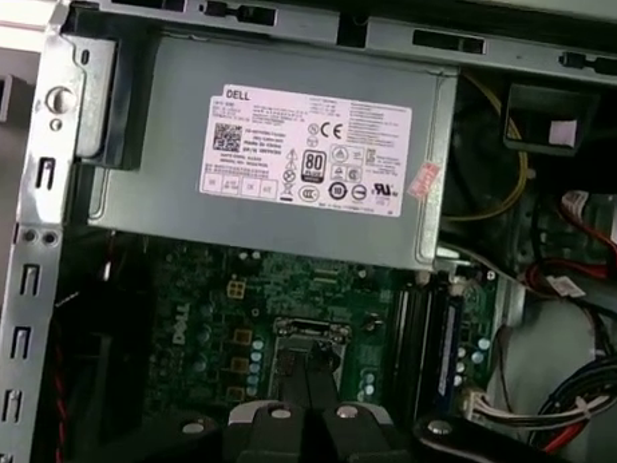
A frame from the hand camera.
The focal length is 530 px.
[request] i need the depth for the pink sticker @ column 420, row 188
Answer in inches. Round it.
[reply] 8
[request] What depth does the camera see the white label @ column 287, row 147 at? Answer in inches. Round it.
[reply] 8
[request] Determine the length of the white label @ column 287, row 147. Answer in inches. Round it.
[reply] 3
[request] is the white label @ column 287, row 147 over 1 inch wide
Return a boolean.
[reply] True
